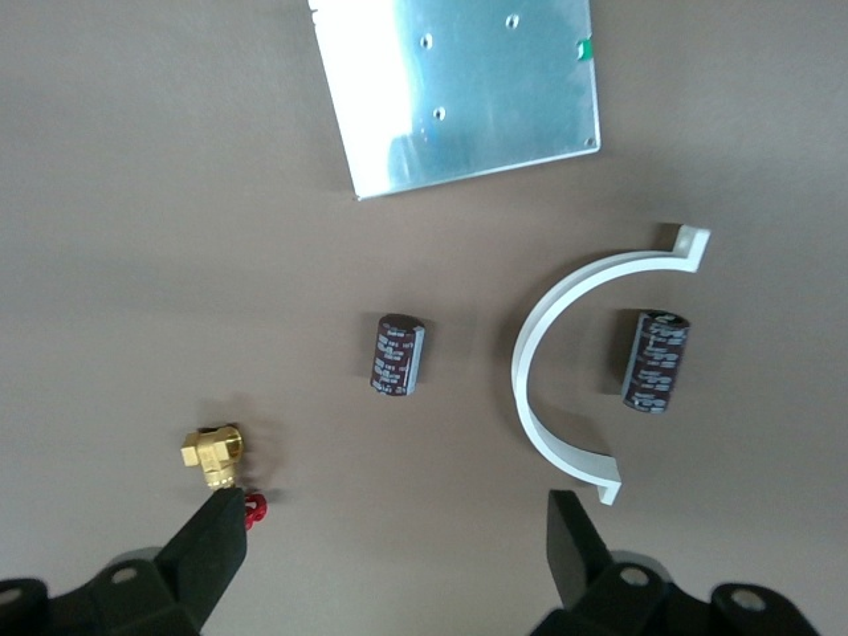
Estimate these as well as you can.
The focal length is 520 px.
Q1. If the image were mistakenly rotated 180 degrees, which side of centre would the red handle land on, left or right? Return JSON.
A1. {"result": "right"}

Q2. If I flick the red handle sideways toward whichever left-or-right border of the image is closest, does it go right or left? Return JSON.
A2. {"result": "left"}

